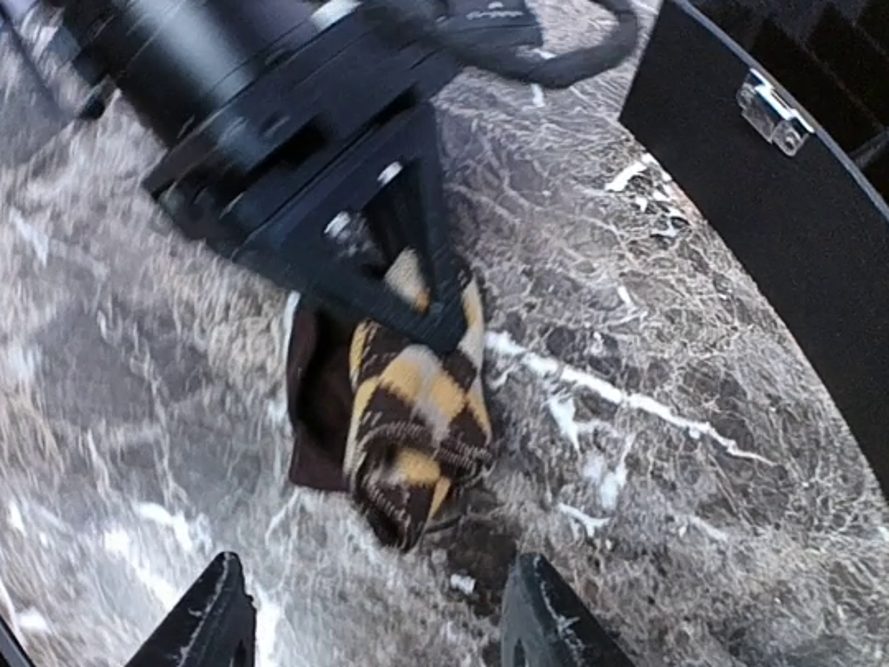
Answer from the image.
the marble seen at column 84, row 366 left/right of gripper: Left.
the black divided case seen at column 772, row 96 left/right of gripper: Right.
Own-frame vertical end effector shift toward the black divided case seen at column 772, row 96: Up.
